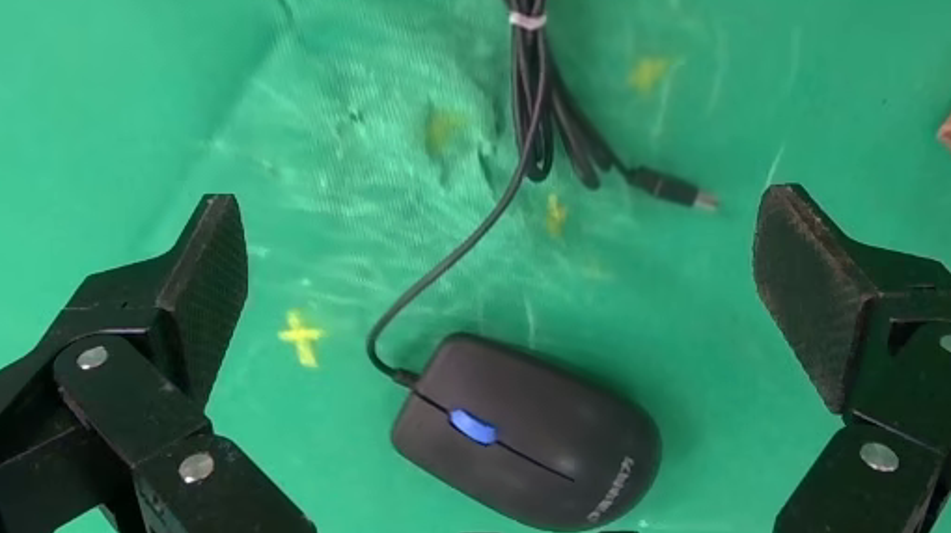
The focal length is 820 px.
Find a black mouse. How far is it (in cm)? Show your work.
Pixel: (509, 427)
Edges: (495, 509), (565, 369)
Size in the image = √((565 − 495)² + (509 − 369)²) = 157 px
Physical size ≈ 5.6 cm
Distance from the camera = focal length × physical size / size in the image = 820 × 5.6 / 157 = 29.2 cm
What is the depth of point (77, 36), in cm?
22.3
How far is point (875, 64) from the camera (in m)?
0.299
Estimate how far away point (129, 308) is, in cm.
11.0
